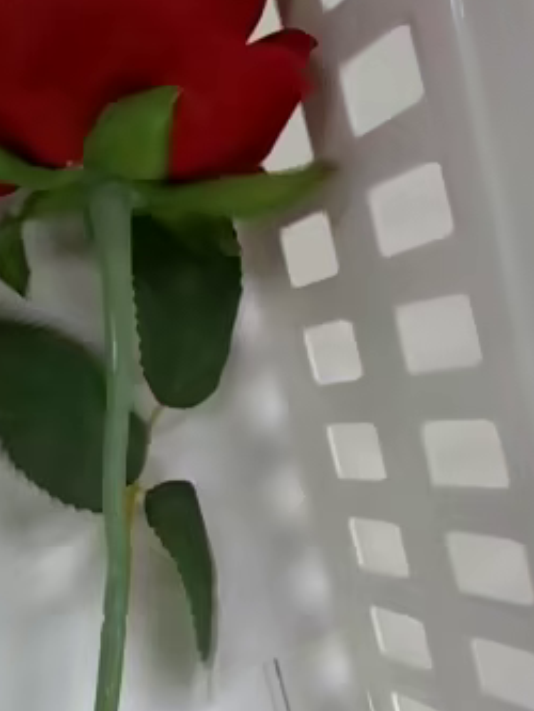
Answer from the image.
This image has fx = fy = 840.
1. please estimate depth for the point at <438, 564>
Around 19.1 centimetres.
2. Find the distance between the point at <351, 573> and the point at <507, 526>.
Around 6.0 centimetres.
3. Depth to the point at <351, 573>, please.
Around 22.0 centimetres.
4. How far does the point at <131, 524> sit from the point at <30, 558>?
Around 2.7 centimetres.
